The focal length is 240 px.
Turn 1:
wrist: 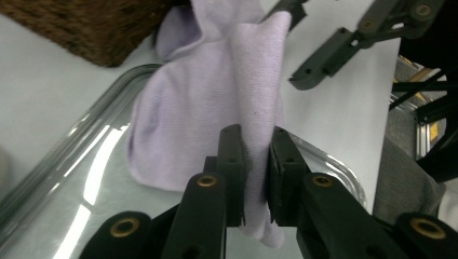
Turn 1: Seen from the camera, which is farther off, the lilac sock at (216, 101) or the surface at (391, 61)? surface at (391, 61)
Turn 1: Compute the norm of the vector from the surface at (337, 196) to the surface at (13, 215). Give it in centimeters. 15.3
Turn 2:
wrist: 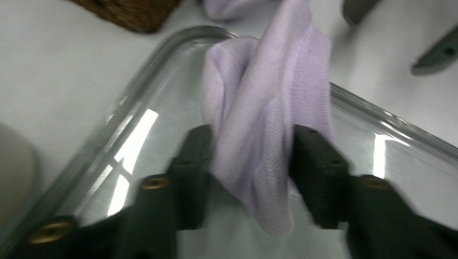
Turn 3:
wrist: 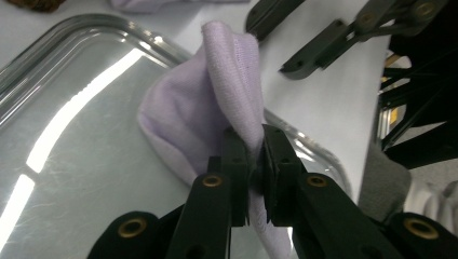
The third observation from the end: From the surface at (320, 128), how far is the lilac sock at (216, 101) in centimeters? 12.6
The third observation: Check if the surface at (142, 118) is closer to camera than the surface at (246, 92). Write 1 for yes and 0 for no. 0
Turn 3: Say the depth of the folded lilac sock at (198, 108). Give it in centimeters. 9.6
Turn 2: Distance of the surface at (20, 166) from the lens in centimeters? 9.0
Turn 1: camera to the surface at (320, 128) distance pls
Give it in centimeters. 19.9
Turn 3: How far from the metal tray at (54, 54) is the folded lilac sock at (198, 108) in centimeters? 8.1
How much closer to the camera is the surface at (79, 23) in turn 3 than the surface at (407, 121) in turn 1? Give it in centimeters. 115.9
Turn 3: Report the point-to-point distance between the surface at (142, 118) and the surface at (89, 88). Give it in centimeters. 3.0
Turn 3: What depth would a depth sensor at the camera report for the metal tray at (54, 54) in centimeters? 11.4
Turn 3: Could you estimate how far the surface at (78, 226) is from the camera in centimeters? 10.0
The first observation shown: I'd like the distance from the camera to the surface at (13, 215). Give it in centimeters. 12.0
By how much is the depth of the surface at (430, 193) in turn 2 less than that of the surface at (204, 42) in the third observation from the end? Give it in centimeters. 4.0
